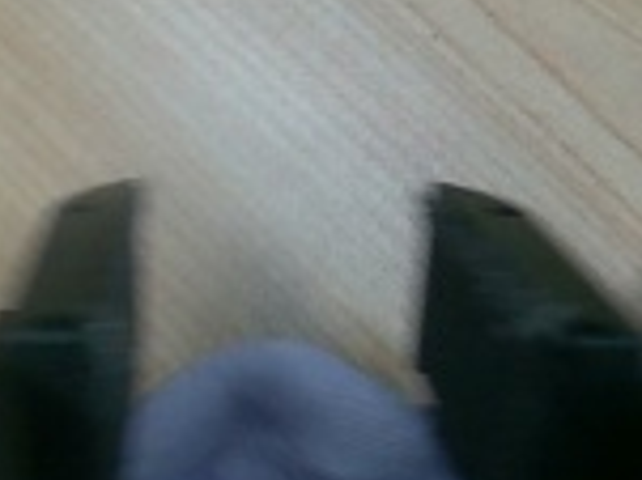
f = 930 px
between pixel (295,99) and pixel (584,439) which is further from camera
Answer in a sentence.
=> I think pixel (295,99).
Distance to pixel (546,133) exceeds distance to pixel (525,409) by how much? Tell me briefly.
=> Roughly 6.0 cm farther from the camera.
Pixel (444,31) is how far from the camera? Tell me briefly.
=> Roughly 14.2 cm.
